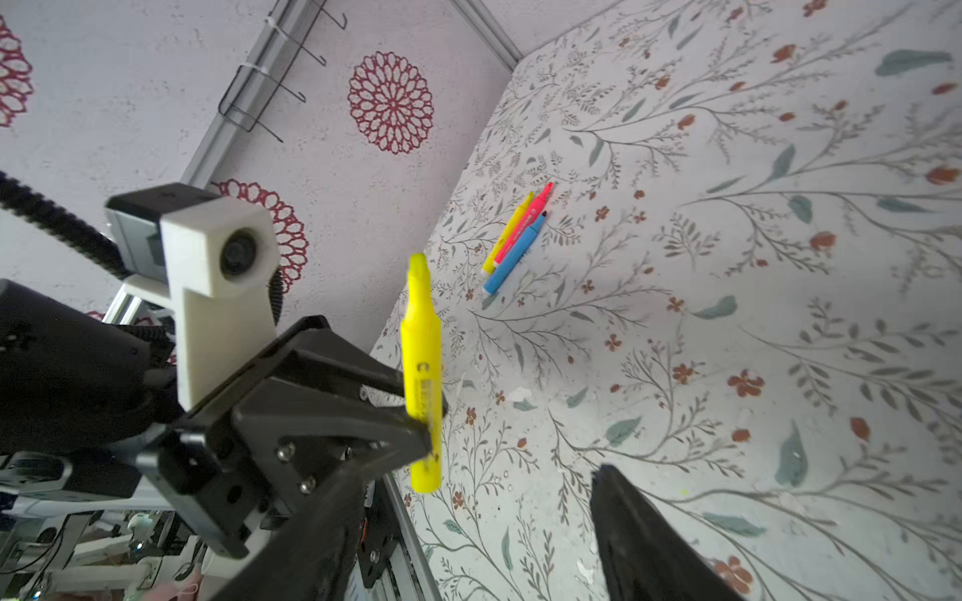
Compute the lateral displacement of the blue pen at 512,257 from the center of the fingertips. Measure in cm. 4.8 cm to the right.
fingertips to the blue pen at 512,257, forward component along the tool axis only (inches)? 13.0 in in the pointing direction.
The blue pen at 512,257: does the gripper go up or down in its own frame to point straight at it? Go down.
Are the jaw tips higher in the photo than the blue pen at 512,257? No.
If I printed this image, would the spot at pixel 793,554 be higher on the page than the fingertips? No.
